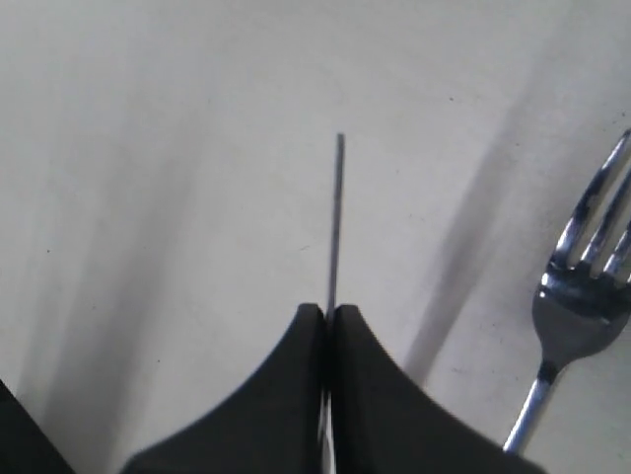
Q1. Tell me if point (535, 198) is beyond 200 millimetres from the camera.
[1] No [2] Yes
A1. 1

Q2. What's the z-distance of point (497, 408) from the camera?
[1] 165 millimetres [2] 319 millimetres
A2. 1

Q3. What's the depth to the knife seen at (338, 197)?
[1] 115 millimetres [2] 189 millimetres
A3. 2

